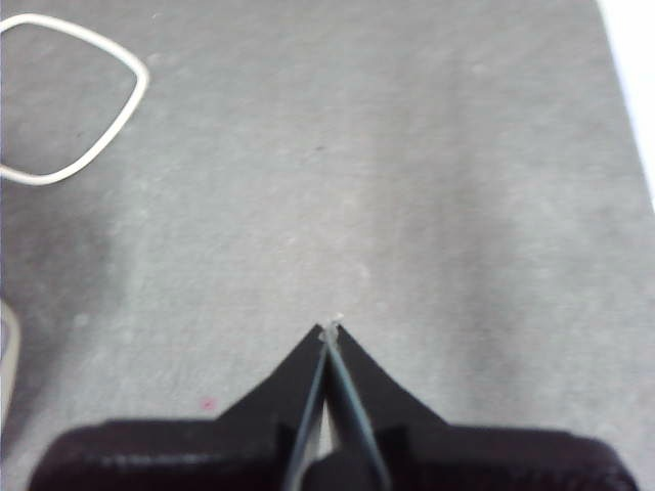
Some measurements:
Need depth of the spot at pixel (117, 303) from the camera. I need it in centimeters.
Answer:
Approximately 38.4cm.
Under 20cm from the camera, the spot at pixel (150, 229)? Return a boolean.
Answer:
False
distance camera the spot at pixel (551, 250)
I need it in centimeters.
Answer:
Approximately 47.1cm.
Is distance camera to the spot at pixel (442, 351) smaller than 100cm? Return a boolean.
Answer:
True
